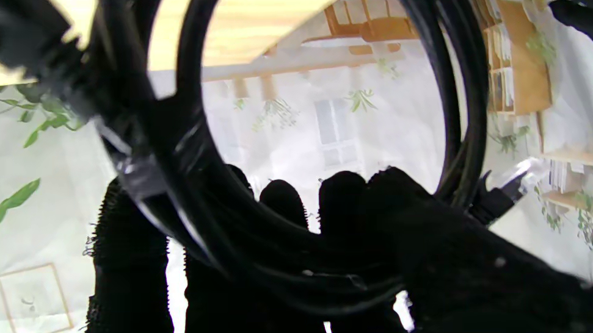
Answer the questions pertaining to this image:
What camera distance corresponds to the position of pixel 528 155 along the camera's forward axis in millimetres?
1026

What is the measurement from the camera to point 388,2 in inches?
33.04

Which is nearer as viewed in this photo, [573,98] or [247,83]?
[247,83]

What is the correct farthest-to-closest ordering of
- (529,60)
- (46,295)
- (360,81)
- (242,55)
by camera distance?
(529,60) → (360,81) → (46,295) → (242,55)

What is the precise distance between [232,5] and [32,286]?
62.9 cm

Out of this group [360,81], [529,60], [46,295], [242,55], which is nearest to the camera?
[242,55]

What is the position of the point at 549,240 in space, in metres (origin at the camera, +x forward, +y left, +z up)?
(1.072, -0.831, -0.244)

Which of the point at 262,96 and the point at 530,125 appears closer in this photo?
the point at 262,96

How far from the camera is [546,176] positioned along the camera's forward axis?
1.082 metres

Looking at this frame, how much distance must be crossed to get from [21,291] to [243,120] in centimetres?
49.9

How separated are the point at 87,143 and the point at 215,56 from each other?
14.90 inches

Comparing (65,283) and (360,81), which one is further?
(360,81)

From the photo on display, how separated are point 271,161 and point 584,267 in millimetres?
1212

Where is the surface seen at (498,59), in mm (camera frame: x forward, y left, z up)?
(964, -578, 305)

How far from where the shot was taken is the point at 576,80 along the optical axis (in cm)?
108.5

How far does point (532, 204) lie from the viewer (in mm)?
1040

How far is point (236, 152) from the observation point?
67.6cm

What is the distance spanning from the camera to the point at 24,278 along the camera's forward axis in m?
0.567

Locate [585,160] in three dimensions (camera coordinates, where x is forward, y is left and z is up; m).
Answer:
(1.123, -0.983, 0.019)

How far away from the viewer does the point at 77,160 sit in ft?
1.947

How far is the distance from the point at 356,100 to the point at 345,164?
0.496 ft

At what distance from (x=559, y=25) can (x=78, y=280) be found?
4.951ft

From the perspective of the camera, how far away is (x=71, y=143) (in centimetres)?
59.1
